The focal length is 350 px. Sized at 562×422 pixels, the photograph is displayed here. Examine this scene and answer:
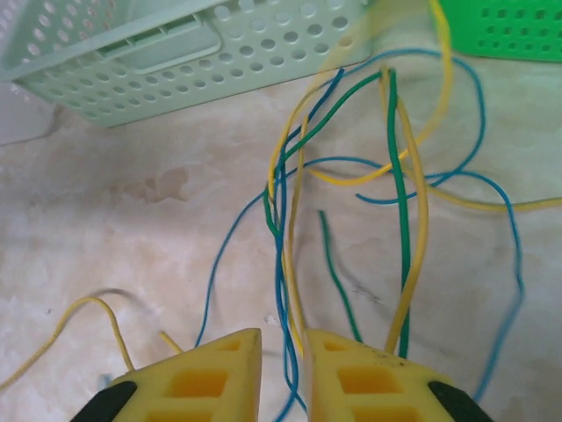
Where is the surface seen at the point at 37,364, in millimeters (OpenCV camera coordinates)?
(-170, 104, 238)

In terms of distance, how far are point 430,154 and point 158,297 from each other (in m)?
0.19

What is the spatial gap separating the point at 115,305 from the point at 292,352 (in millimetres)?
130

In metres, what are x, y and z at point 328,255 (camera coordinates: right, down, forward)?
(0.026, 0.022, 0.191)

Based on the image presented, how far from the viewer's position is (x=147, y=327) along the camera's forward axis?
217 mm

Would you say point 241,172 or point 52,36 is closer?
point 241,172

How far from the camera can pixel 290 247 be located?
19.9 centimetres

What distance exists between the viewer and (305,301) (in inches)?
7.33

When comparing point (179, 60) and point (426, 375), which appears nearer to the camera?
point (426, 375)

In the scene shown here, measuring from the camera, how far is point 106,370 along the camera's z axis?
0.708ft

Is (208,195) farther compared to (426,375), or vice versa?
(208,195)

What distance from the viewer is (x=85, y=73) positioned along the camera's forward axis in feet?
0.76

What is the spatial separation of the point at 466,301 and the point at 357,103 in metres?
0.13

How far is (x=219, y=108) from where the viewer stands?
0.26 m

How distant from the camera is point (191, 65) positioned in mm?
226

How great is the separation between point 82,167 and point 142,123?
67 millimetres

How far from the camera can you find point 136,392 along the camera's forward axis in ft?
0.20
